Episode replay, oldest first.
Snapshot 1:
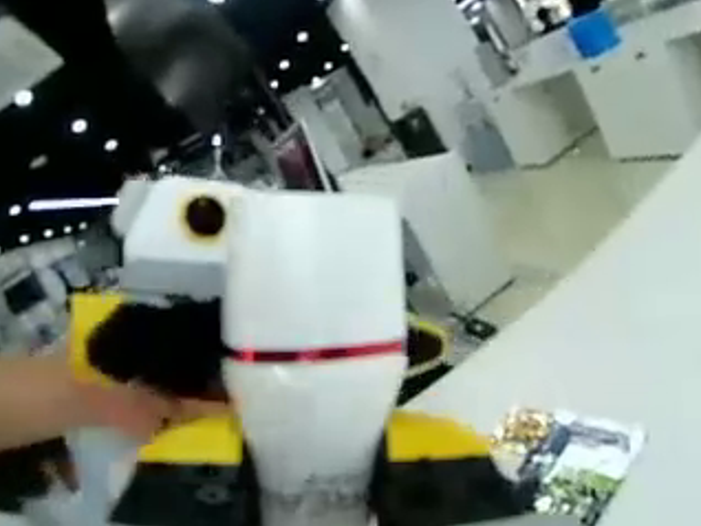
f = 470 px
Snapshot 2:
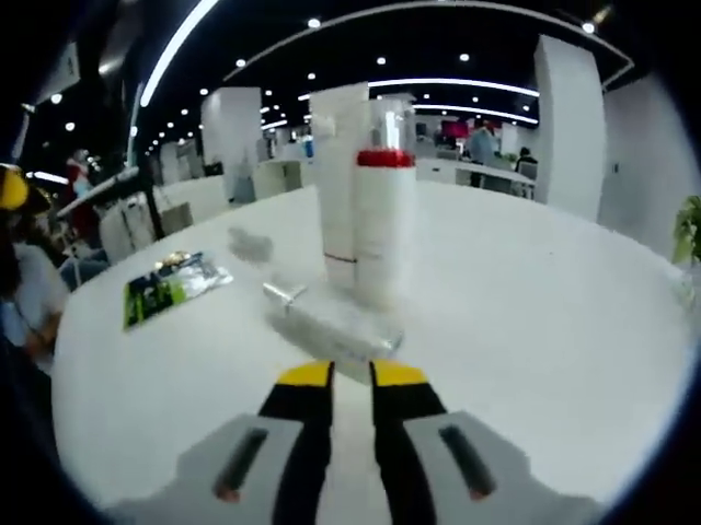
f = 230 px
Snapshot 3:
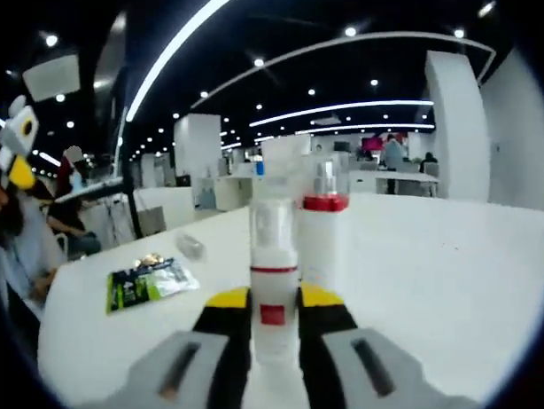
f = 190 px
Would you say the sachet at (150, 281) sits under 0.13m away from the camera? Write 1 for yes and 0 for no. 0
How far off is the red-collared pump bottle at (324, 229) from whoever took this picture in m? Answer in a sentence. In camera coordinates, the red-collared pump bottle at (324, 229) has a depth of 0.15m.
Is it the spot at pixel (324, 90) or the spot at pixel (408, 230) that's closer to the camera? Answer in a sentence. Of the spot at pixel (408, 230) and the spot at pixel (324, 90), the one nearer the lens is the spot at pixel (408, 230).
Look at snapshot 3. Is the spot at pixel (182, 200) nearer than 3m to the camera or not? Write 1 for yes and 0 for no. 1
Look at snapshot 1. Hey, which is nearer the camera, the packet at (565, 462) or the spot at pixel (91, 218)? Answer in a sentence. Between the spot at pixel (91, 218) and the packet at (565, 462), the nearer to the camera turns out to be the packet at (565, 462).
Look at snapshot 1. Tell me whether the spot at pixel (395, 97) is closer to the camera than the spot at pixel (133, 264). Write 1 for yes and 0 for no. 0
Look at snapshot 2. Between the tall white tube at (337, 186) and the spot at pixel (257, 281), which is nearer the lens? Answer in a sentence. Of the spot at pixel (257, 281) and the tall white tube at (337, 186), the camera is closer to the tall white tube at (337, 186).
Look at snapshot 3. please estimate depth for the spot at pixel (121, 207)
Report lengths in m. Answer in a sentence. Looking through the camera, the spot at pixel (121, 207) is about 1.29m away.
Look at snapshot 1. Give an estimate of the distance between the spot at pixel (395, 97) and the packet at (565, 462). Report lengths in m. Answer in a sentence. As the crow flies, the spot at pixel (395, 97) to the packet at (565, 462) is 4.77m.
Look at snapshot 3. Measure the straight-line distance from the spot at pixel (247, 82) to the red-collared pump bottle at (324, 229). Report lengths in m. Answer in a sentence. In the real scene, the spot at pixel (247, 82) and the red-collared pump bottle at (324, 229) are separated by 4.18m, point to point.
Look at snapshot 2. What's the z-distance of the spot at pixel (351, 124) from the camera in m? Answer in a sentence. The distance between the camera and the spot at pixel (351, 124) comes out to 0.15m.
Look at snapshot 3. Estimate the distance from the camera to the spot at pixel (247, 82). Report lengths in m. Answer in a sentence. The distance between the camera and the spot at pixel (247, 82) comes out to 3.33m.
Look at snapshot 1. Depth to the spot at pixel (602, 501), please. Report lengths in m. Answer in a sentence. The z-distance from the camera to the spot at pixel (602, 501) is 0.33m.
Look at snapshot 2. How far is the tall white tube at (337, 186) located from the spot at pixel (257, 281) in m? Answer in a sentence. The tall white tube at (337, 186) and the spot at pixel (257, 281) are 0.15m apart.
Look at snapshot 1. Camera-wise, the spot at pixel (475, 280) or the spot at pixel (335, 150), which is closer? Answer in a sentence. Comparing the spot at pixel (475, 280) with the spot at pixel (335, 150), the nearer to the camera is the spot at pixel (475, 280).
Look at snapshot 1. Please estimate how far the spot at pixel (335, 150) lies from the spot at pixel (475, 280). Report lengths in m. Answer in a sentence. The estimated distance from the spot at pixel (475, 280) to the spot at pixel (335, 150) is 3.44m.
